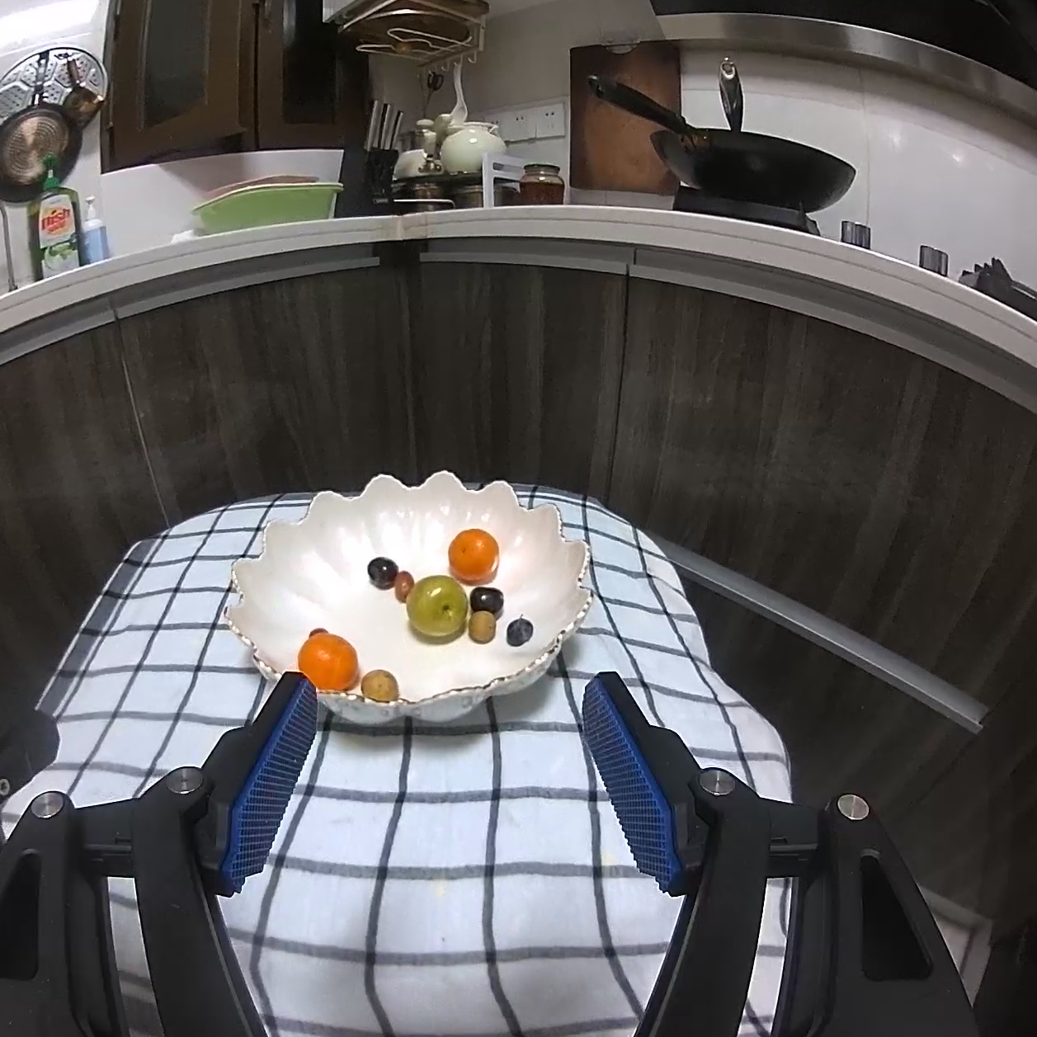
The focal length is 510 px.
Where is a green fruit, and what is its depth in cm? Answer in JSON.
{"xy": [435, 605], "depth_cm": 38.1}
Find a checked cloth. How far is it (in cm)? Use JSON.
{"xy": [453, 888], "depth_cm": 23.7}
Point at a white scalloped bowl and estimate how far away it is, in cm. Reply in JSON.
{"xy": [307, 578], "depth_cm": 45.2}
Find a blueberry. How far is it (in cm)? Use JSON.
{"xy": [380, 567], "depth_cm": 45.0}
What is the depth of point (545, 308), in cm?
57.6
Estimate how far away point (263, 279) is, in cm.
57.6
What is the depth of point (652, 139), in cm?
54.3
